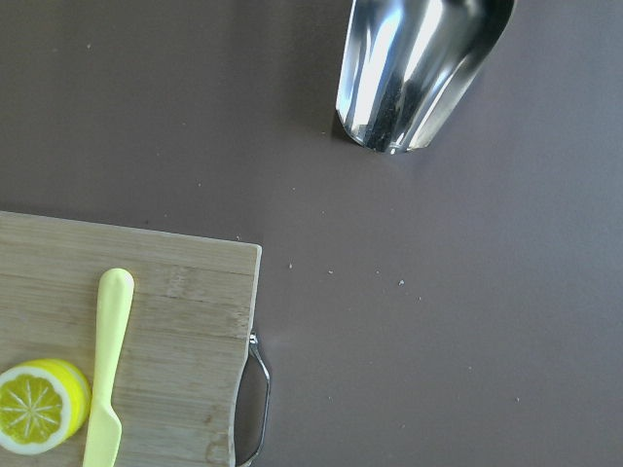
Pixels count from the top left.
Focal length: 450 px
[request] How far into the scene is point x=285, y=279, counting from the camera, in inches? Tell me briefly.
[reply] Somewhere near 12.8 inches.
[request] What's the depth to the metal scoop at pixel x=418, y=68, in inches? Tell me briefly.
[reply] Roughly 11.8 inches from the viewpoint.
[request] camera to point x=323, y=284 distance pls
(Unit: inches) Tell me briefly.
[reply] About 12.8 inches from the camera.
[request] Please verify whether the lens is less than 28 inches from point x=531, y=237. Return a boolean.
[reply] True
